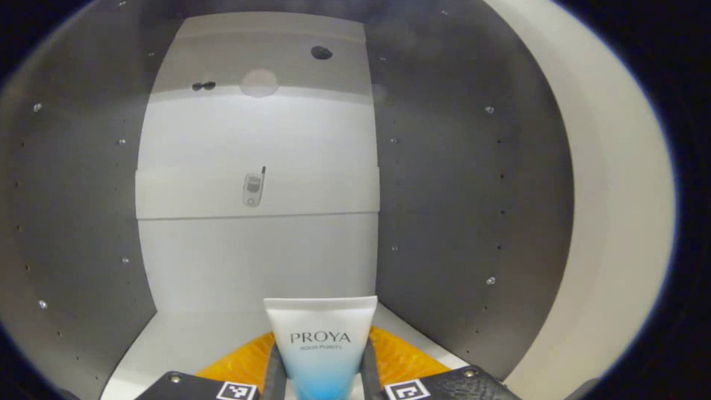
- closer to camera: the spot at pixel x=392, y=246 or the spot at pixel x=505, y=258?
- the spot at pixel x=505, y=258
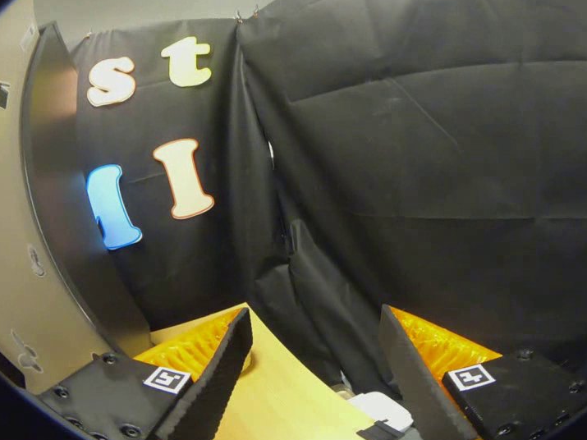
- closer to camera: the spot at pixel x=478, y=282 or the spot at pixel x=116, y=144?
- the spot at pixel x=478, y=282
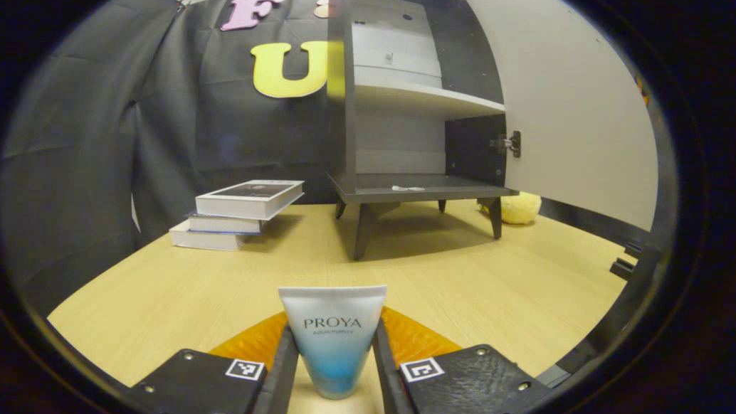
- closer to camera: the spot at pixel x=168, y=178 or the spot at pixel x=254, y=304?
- the spot at pixel x=254, y=304
